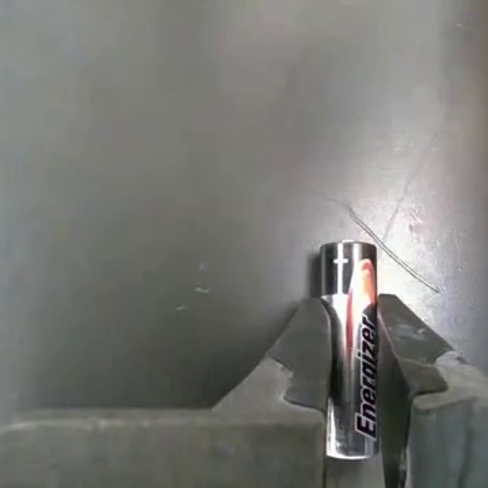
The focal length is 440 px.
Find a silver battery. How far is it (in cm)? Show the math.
Pixel: (349, 258)
Edges: (347, 241), (355, 458)
Size in the image = √((355 − 347)² + (458 − 241)²) = 217 px
Real size ≈ 4.8 cm
Depth = focal length × real size / size in the image = 440 × 4.8 / 217 = 9.7 cm
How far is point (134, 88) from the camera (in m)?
0.120
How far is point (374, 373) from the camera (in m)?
0.077
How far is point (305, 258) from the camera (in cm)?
11.5
